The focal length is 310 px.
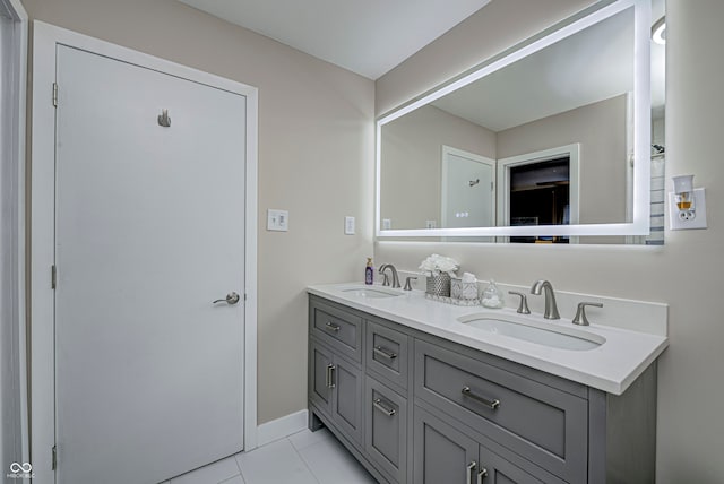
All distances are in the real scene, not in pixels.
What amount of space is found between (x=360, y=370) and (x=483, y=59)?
177 centimetres

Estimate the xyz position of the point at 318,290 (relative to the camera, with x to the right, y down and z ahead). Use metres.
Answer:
(-0.27, 0.30, 1.93)

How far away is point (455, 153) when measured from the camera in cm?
189

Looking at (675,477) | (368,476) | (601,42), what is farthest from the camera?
(368,476)

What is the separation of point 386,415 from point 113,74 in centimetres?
201

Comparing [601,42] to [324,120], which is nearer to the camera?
[601,42]

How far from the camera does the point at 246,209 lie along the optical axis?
1791 mm

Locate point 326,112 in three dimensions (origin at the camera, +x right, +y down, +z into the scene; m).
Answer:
(-0.25, -0.90, 2.13)

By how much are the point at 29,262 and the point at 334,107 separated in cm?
181

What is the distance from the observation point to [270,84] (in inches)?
75.0

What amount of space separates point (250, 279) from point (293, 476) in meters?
1.06

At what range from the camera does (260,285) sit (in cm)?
186

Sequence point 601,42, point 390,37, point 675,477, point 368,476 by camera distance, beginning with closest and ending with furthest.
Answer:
1. point 675,477
2. point 601,42
3. point 368,476
4. point 390,37

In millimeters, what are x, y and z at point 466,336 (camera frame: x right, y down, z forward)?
(347, 313, 1021)

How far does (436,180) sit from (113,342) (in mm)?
1960

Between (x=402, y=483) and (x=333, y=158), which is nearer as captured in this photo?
(x=402, y=483)

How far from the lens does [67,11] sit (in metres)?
1.34

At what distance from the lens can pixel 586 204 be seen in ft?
4.25

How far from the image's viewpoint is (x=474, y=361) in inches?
39.9

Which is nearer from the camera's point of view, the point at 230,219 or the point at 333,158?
the point at 230,219

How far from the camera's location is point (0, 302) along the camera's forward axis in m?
1.13

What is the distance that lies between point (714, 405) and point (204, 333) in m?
2.08

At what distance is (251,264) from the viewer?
182cm
